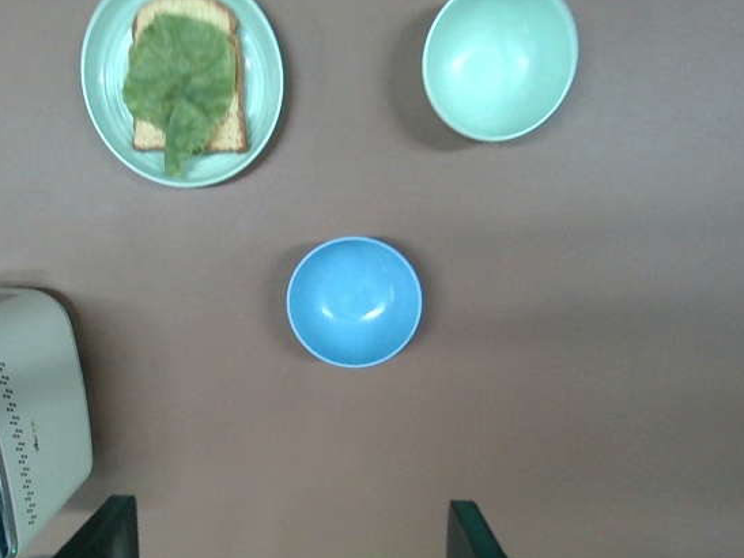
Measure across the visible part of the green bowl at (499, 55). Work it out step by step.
Real size ~ 13.7 cm
Endpoints: (422, 69), (576, 69)
Size in pixels = 576 - 422 = 154 px
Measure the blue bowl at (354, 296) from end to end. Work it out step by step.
Real size ~ 13.6 cm
Endpoints: (287, 302), (420, 302)
Size in pixels = 420 - 287 = 133 px
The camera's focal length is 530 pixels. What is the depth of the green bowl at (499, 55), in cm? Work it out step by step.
Distance from the camera = focal length * real size / size in pixels = 530 * 13.7 / 154 = 47.1 cm
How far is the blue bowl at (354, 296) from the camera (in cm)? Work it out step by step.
Distance from the camera = focal length * real size / size in pixels = 530 * 13.6 / 133 = 54.2 cm
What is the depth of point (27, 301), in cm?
54.9
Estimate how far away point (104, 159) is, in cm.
55.5
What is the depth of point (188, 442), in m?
0.641
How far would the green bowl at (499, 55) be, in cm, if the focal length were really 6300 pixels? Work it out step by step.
Distance from the camera = focal length * real size / size in pixels = 6300 * 13.7 / 154 = 560.5 cm
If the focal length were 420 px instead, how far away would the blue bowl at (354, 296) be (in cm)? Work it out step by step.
Distance from the camera = focal length * real size / size in pixels = 420 * 13.6 / 133 = 42.9 cm
